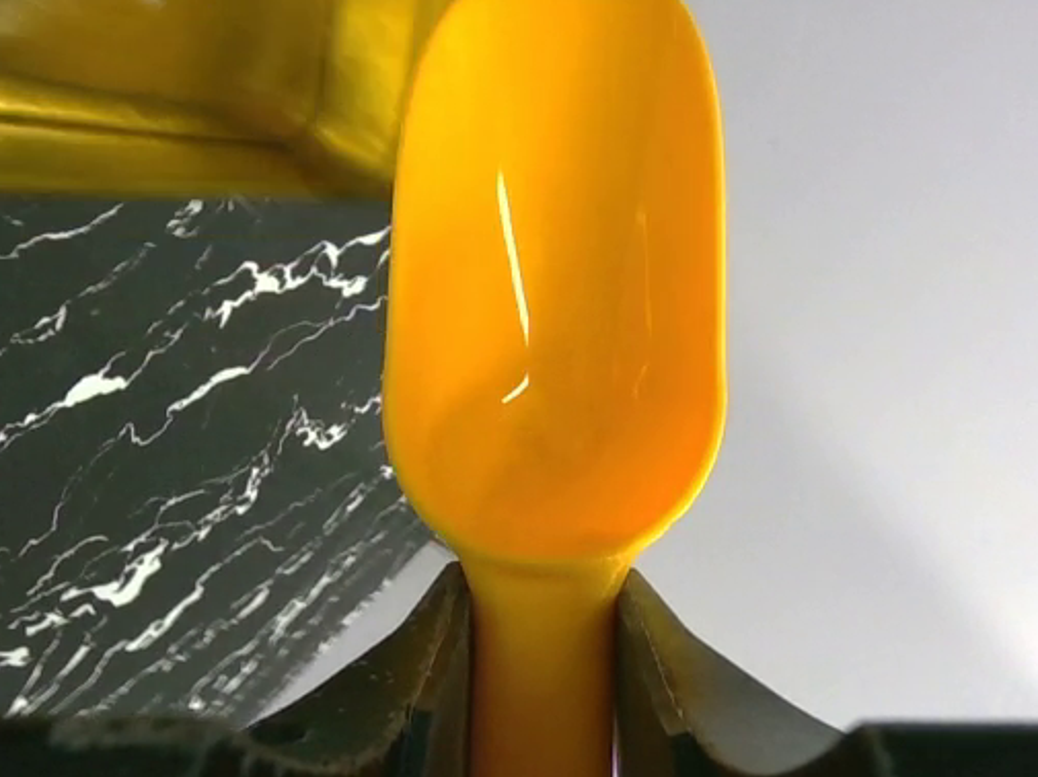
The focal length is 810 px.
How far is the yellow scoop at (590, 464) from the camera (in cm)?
11.3
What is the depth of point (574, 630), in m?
0.11
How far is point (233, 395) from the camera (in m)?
0.41
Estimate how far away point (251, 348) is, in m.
0.40
